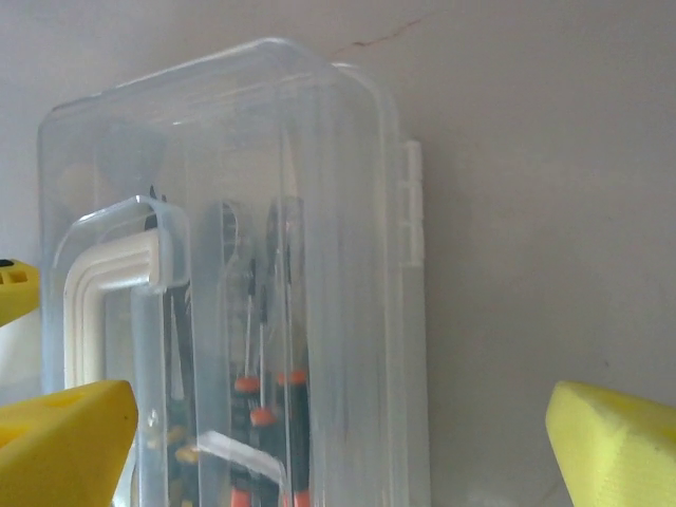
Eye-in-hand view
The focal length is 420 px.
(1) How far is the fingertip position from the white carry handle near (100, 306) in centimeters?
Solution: approximately 11.8 cm
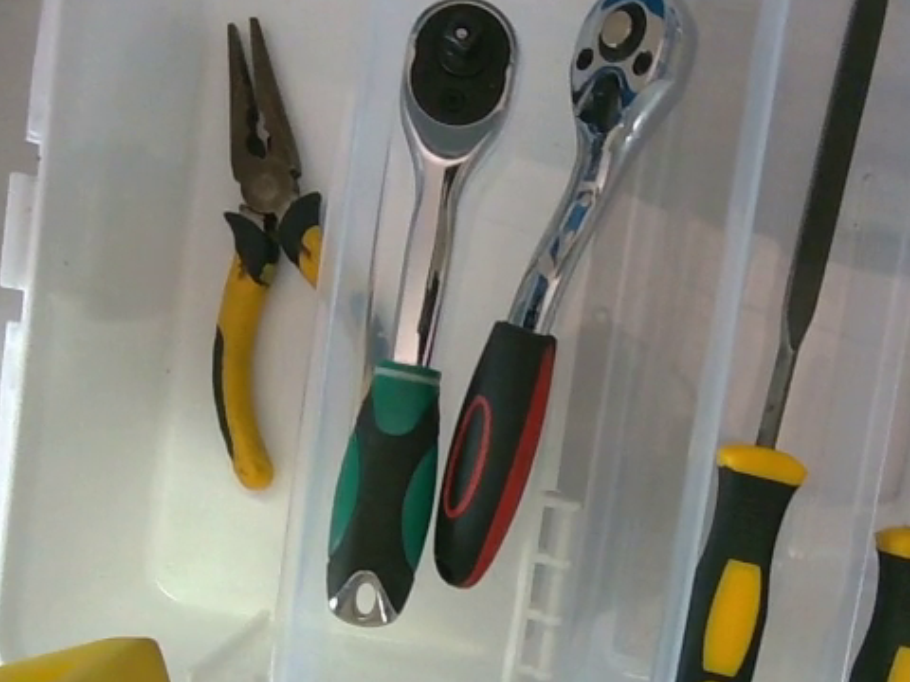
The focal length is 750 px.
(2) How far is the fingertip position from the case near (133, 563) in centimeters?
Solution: approximately 23.4 cm
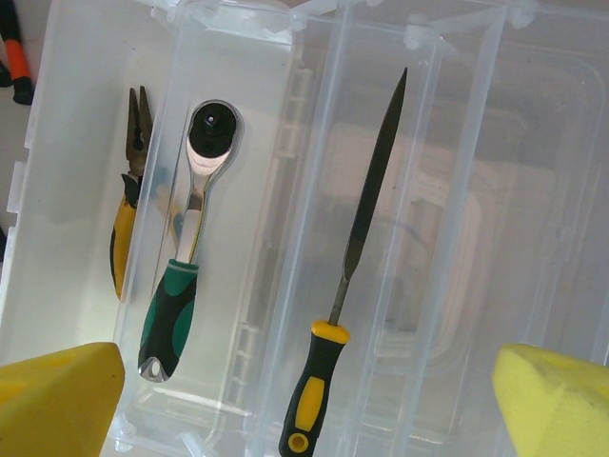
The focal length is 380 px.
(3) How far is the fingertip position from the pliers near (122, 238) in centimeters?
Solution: approximately 23.6 cm
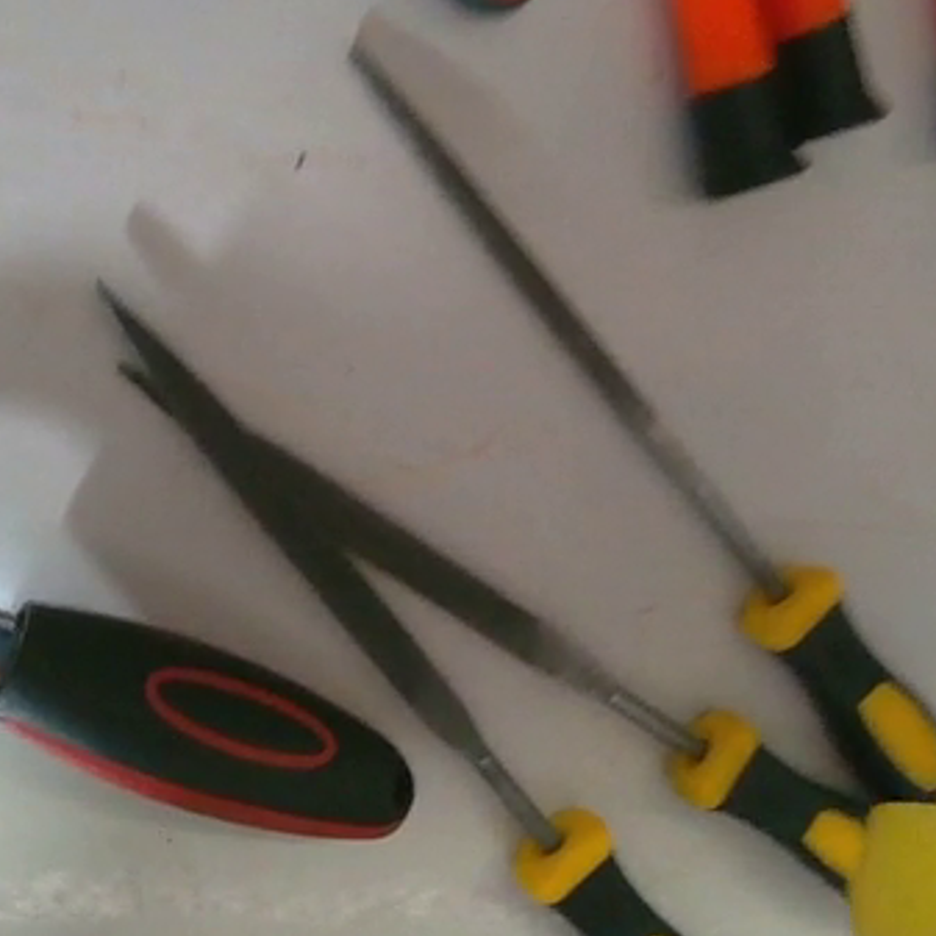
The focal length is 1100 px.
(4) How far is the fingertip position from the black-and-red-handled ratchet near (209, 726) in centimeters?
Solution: approximately 6.0 cm
